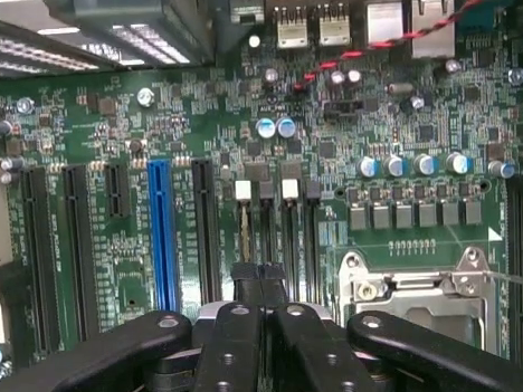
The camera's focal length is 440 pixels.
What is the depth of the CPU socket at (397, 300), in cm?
20.7
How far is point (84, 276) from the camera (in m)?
0.209
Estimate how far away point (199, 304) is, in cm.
21.2
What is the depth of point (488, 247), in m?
0.205
